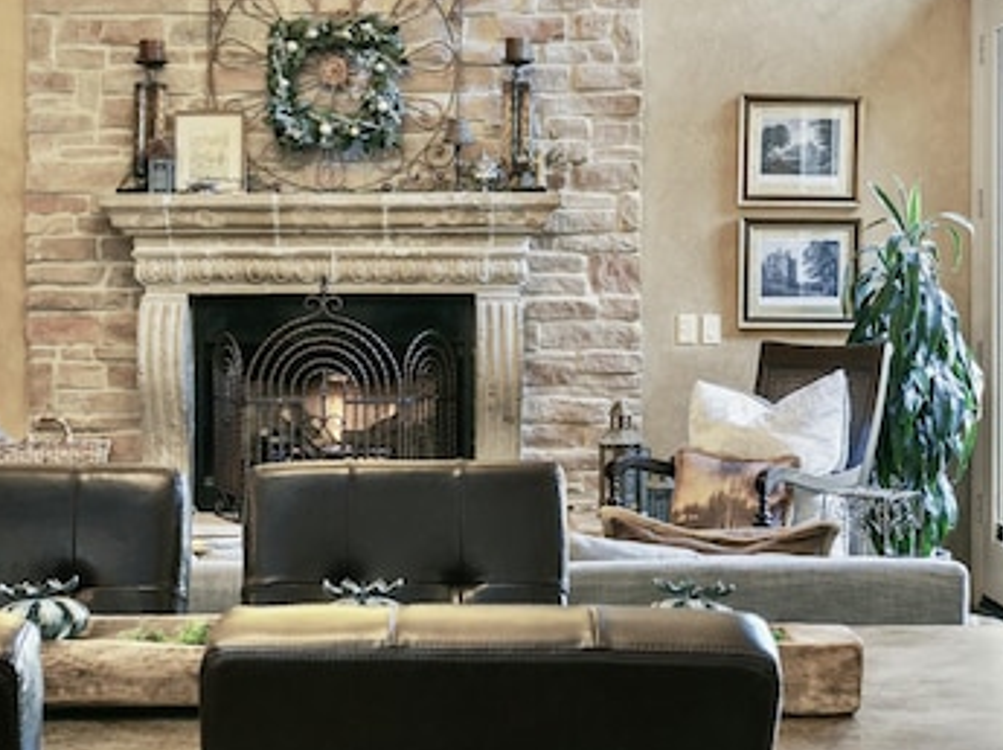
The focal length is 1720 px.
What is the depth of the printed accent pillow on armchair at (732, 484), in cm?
475.4
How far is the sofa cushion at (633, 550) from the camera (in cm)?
332.1
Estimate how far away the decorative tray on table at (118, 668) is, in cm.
200.0
